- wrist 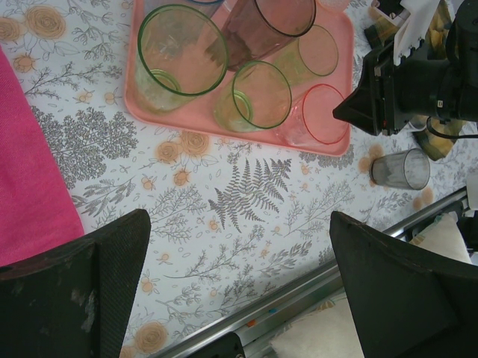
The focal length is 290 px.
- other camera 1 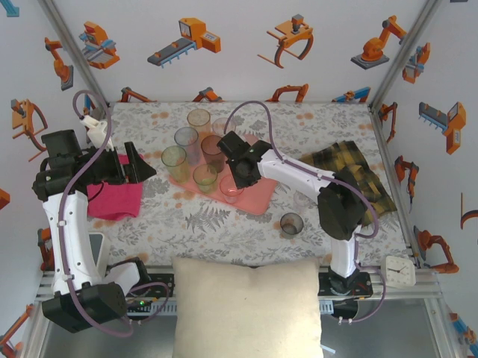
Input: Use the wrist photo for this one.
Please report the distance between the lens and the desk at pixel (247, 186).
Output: 17.5 inches
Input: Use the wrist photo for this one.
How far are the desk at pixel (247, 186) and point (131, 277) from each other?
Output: 12.9 inches
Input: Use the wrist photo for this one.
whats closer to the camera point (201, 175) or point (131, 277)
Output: point (131, 277)
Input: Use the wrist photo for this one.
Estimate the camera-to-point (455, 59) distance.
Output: 10.3 inches
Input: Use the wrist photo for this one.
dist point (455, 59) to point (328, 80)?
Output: 10.6 inches
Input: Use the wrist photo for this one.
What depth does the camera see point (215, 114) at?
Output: 16.0 inches
